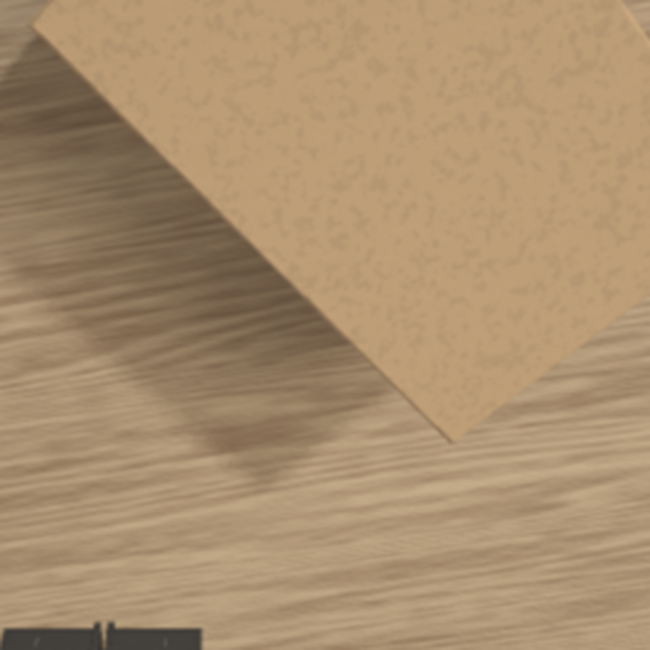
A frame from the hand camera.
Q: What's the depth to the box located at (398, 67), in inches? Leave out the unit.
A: 6.9
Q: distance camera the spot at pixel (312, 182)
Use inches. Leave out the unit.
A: 7.2
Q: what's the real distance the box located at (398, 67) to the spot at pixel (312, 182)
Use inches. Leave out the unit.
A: 1.0
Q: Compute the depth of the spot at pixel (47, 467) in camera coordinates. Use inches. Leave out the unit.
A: 10.5
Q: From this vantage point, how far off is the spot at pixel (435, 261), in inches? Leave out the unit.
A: 7.6
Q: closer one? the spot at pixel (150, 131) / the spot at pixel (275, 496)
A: spot at pixel (150, 131)
